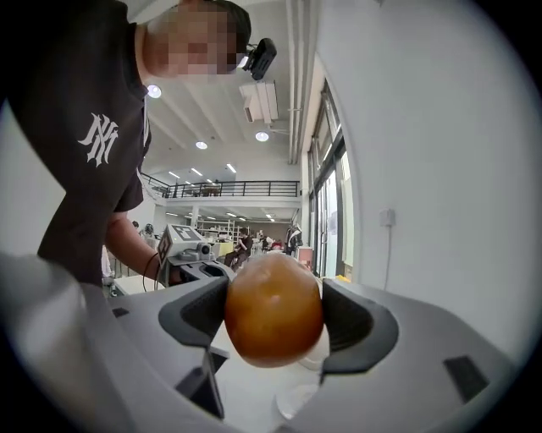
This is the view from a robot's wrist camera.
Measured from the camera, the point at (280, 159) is 577.2 cm away.
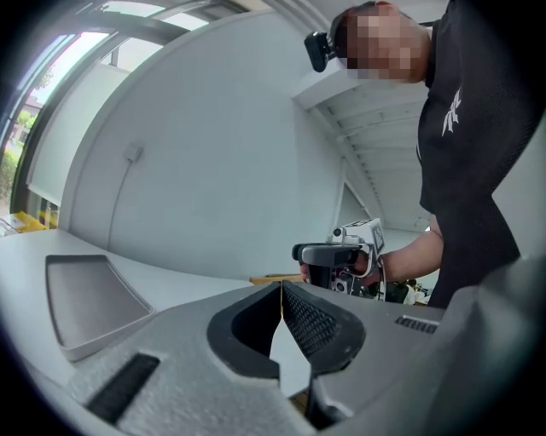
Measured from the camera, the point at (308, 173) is 124.8 cm away.
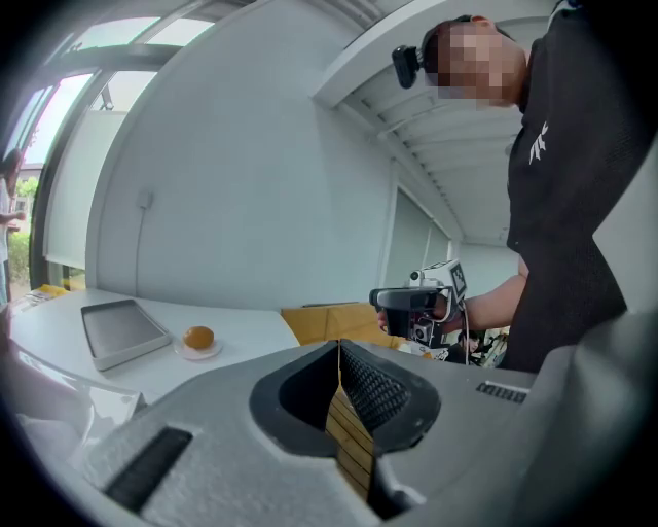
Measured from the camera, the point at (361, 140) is 129.7 cm away.
